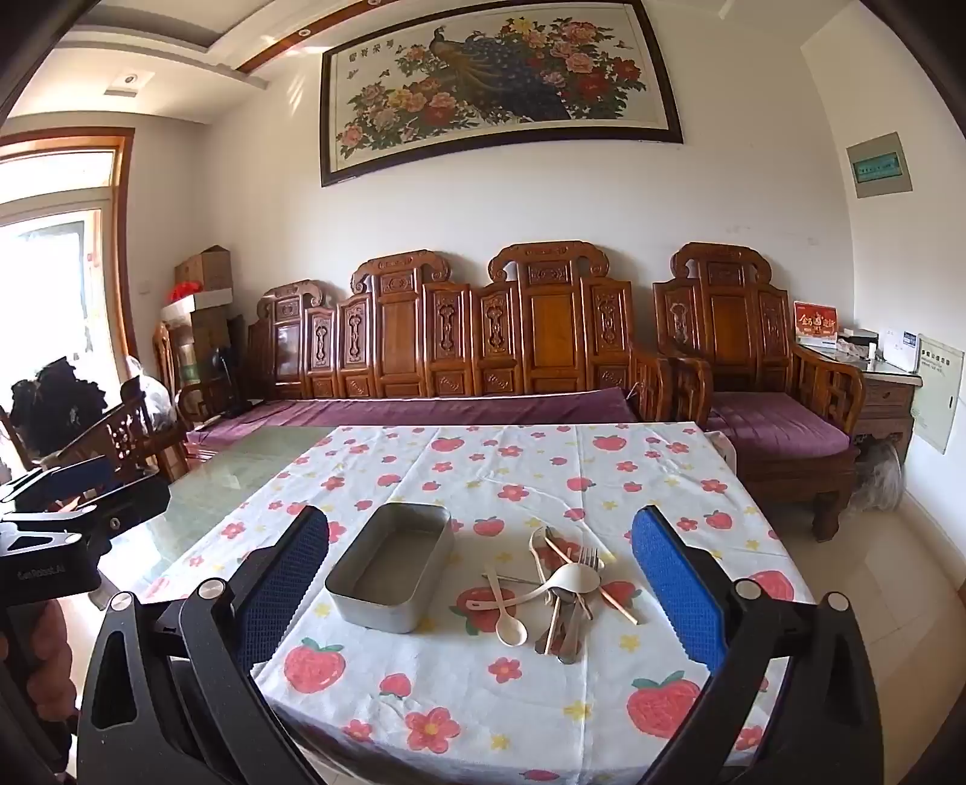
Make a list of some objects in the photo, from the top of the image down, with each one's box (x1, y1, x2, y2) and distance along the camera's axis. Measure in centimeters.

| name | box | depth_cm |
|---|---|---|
| carved wooden sofa | [246, 241, 673, 421] | 152.8 |
| wooden armchair | [654, 243, 864, 541] | 102.2 |
| cardboard box | [174, 245, 232, 291] | 173.5 |
| purple seat cushion | [187, 388, 637, 452] | 132.1 |
| purple seat cushion | [707, 392, 850, 460] | 95.3 |
| strawberry print tablecloth | [142, 423, 811, 785] | 29.1 |
| gray metal box | [325, 502, 455, 633] | 47.2 |
| metal fork | [558, 547, 600, 664] | 47.7 |
| white ladle | [465, 563, 600, 610] | 41.5 |
| white ladle | [485, 564, 528, 647] | 37.6 |

